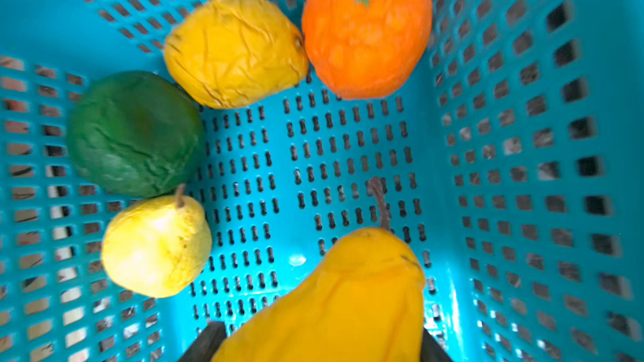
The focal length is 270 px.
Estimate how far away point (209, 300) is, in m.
0.189
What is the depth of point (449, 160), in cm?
15.0
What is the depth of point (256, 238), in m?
0.187
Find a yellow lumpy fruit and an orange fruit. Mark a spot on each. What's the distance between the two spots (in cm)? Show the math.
Yellow lumpy fruit: at (322, 360), depth ≈ 6.6 cm
Orange fruit: at (367, 16), depth ≈ 11.9 cm
Offset in the image plane ≈ 11.2 cm
Depth offset = 11.9 - 6.6 = 5.3 cm
Distance = √(offset in the image plane² + depth offset²) = √(11.2² + 5.3²) = 12.4 cm
